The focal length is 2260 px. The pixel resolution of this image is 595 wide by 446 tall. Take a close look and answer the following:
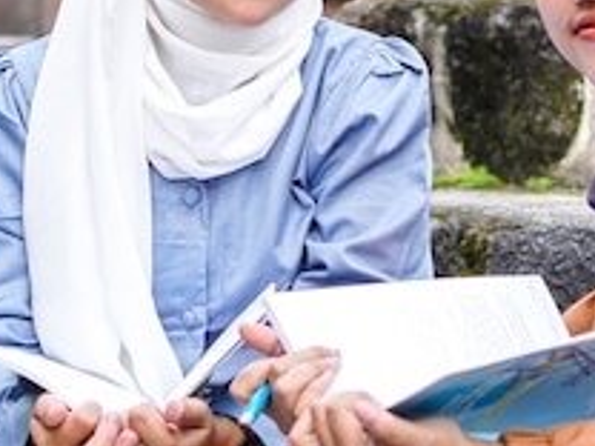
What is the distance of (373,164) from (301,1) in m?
0.23

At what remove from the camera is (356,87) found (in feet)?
8.98

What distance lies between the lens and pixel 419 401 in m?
1.94

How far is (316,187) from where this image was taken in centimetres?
273

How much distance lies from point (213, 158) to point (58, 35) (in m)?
0.24

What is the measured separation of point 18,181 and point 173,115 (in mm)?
217

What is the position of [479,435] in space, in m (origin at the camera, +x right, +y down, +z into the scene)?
(0.16, 0.19, 2.04)

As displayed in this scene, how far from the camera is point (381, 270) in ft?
8.67

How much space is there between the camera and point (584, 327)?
240 centimetres

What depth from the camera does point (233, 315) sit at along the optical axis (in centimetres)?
268

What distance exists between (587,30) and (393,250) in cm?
56

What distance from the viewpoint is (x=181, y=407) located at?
2438 millimetres

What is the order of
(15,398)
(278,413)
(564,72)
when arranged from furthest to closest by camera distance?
(564,72) > (15,398) > (278,413)

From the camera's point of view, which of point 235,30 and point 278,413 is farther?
point 235,30

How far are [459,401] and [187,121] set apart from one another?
0.82 meters

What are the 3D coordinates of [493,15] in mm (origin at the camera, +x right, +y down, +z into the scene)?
(369, -390, 4240)

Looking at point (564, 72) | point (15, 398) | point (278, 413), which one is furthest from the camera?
point (564, 72)

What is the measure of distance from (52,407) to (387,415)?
0.57 m

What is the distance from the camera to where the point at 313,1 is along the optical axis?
9.17 ft

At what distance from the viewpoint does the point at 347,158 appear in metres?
2.70

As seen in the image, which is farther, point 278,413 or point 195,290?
point 195,290

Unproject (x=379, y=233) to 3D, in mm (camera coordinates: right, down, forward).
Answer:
(95, 12, 2636)

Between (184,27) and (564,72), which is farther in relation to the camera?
(564,72)
